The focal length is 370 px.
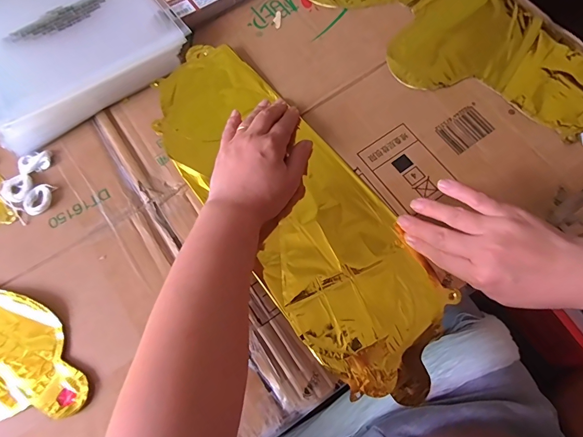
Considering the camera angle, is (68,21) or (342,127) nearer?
(342,127)

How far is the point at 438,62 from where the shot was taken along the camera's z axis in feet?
1.389

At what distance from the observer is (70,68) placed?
431 mm

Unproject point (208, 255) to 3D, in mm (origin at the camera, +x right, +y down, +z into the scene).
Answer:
(-63, 29, 288)

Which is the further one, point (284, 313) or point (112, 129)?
point (112, 129)

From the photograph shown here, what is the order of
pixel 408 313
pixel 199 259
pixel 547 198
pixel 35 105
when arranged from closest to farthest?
pixel 199 259, pixel 408 313, pixel 547 198, pixel 35 105

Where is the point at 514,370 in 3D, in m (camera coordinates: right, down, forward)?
(0.298, 0.203, 0.481)

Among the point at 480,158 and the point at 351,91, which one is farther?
the point at 351,91

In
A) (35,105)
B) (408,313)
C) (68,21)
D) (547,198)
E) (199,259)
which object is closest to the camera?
(199,259)

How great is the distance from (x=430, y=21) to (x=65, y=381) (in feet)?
1.777

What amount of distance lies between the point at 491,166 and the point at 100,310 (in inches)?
16.44

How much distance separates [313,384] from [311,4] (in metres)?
0.448

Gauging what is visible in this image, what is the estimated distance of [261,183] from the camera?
1.121 ft

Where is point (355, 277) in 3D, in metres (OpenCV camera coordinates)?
(0.061, 0.055, 0.347)

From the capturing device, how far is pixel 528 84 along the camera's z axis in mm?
412

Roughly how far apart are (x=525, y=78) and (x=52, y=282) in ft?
1.799

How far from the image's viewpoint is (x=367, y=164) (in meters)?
0.392

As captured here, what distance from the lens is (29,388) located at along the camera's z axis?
13.25 inches

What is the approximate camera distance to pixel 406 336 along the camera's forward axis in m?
0.330

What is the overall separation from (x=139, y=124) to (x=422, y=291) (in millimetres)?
355

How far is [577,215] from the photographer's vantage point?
70.7 centimetres

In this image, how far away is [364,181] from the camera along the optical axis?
385 millimetres

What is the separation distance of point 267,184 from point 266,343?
0.477 feet
